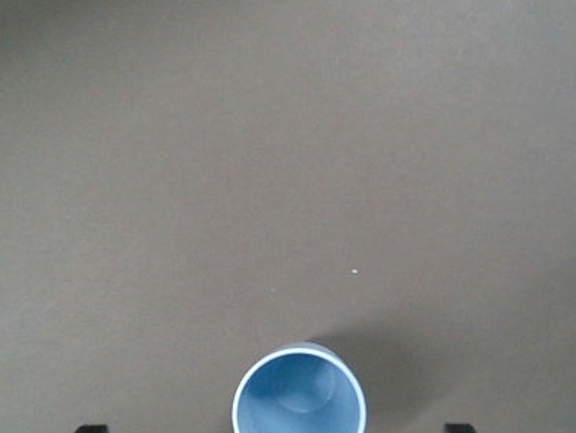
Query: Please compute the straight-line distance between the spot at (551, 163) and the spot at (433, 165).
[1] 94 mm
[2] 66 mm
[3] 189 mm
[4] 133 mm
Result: 1
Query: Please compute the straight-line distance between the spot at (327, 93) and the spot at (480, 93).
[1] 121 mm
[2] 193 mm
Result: 1
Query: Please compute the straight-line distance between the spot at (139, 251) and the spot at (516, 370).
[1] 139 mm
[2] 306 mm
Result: 2
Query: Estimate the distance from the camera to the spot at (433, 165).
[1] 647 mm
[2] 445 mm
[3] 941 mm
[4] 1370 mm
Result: 2
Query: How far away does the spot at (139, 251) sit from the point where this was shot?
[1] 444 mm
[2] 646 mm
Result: 1
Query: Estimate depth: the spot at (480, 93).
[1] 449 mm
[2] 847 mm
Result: 1
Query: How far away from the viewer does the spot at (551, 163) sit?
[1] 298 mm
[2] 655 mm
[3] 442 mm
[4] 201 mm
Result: 3
